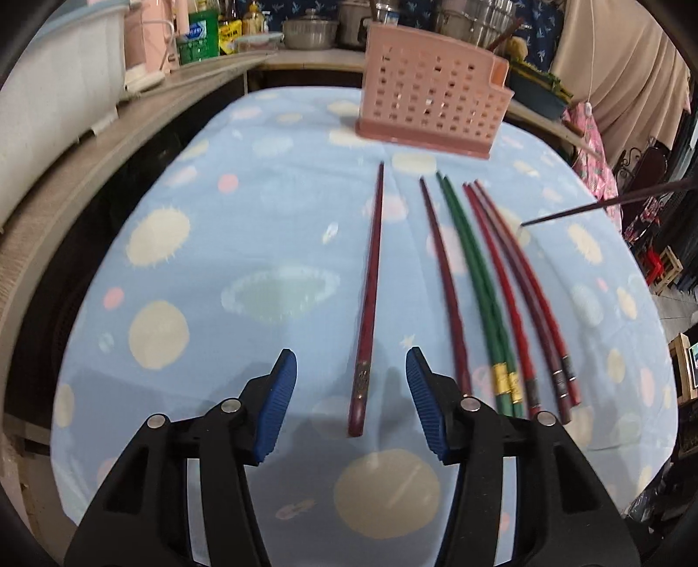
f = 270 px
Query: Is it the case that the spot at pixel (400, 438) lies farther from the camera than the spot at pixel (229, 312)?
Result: Nope
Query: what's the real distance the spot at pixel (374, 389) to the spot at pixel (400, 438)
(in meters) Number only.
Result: 0.031
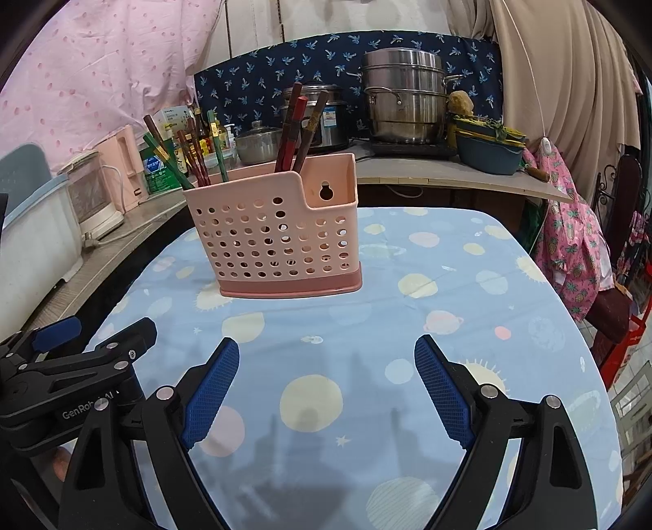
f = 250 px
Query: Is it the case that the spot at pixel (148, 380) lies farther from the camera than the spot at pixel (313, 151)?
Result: Nope
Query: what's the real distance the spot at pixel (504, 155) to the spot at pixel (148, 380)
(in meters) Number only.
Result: 0.893
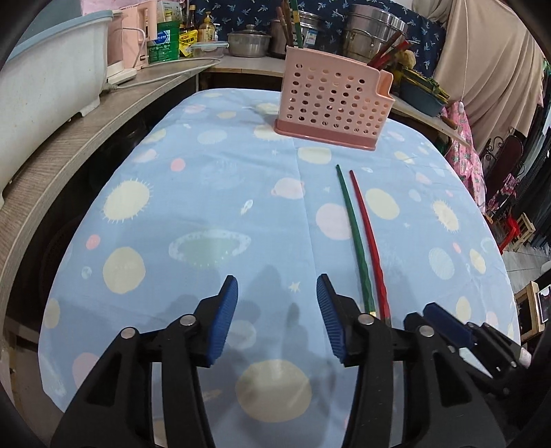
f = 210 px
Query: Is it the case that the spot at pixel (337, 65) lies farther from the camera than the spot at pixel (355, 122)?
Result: Nope
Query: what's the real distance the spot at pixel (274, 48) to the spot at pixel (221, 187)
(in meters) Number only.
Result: 0.860
